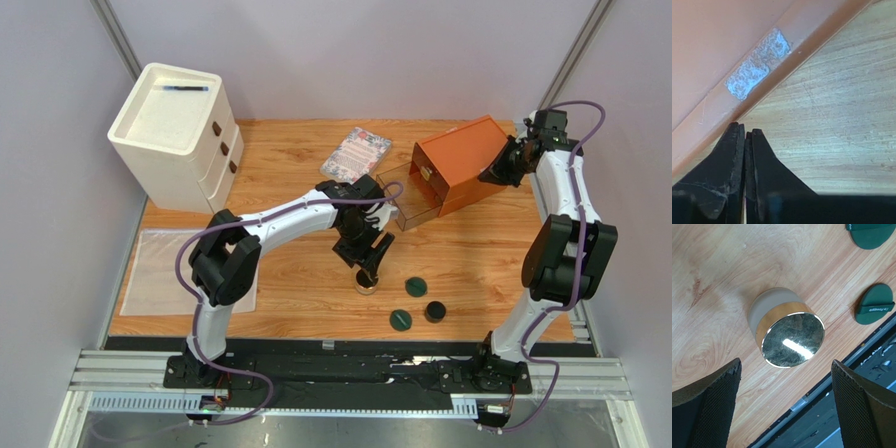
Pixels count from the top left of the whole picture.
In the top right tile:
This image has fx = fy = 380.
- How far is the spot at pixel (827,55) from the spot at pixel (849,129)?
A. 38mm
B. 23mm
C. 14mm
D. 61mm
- D. 61mm
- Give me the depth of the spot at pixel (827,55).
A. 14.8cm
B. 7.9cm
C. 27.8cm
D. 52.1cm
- C. 27.8cm
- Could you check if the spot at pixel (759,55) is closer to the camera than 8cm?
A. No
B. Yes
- A. No
